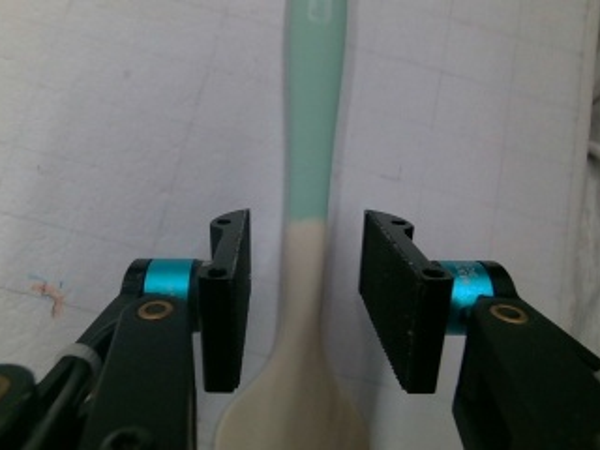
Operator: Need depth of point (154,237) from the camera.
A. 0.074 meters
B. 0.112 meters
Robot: B
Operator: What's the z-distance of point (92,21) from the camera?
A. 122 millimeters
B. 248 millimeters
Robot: A
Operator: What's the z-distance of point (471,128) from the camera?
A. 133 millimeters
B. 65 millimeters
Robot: A
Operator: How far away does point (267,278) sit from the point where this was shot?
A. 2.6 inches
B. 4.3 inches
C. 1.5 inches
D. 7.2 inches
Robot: B
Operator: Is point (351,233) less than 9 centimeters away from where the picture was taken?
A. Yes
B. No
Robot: B
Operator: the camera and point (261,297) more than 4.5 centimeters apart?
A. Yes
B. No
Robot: A
